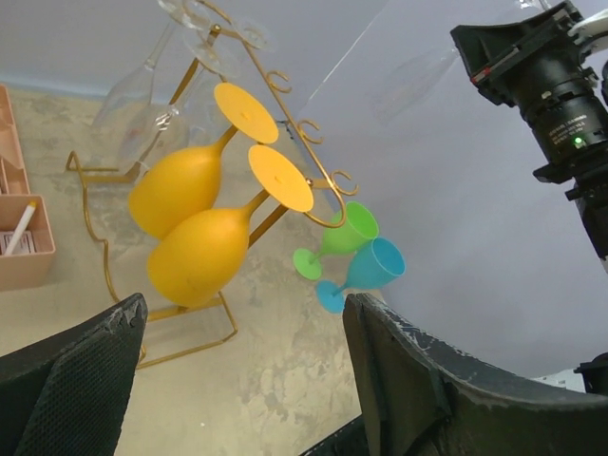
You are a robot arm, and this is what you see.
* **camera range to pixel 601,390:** 49.4 cm.
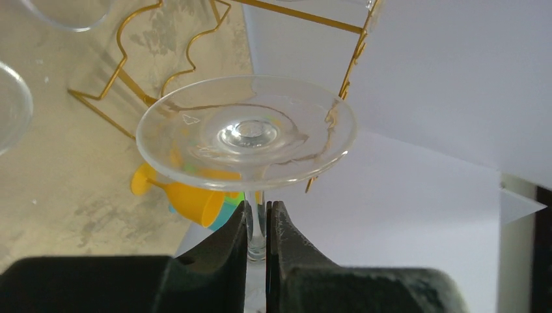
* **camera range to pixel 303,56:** 84.1 cm.
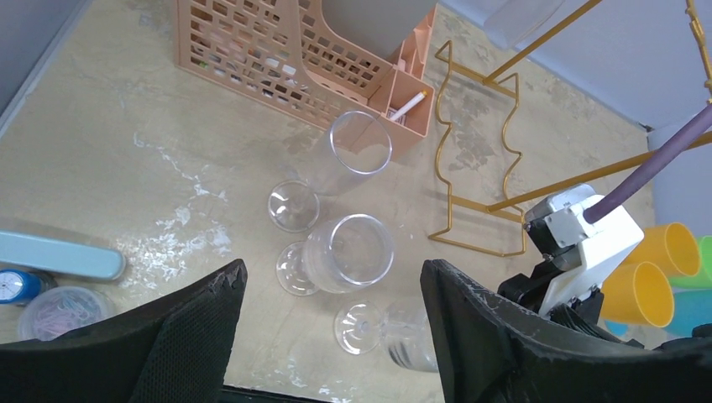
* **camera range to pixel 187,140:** 43.1 cm.
